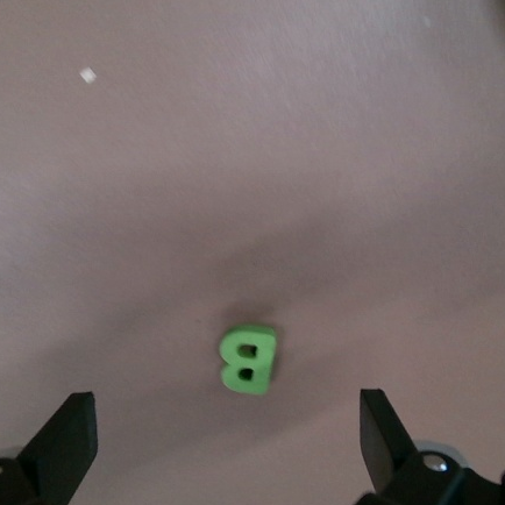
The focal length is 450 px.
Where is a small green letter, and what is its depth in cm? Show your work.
Position in the image: (248, 343)
Opposite edges: (247, 324), (247, 392)
Apparent size = 392 - 324 = 68 px
Real size ~ 3.3 cm
Depth = focal length * real size / apparent size = 450 * 3.3 / 68 = 21.8 cm
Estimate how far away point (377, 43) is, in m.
0.187
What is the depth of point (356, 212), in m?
0.202
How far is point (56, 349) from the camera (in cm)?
21.2
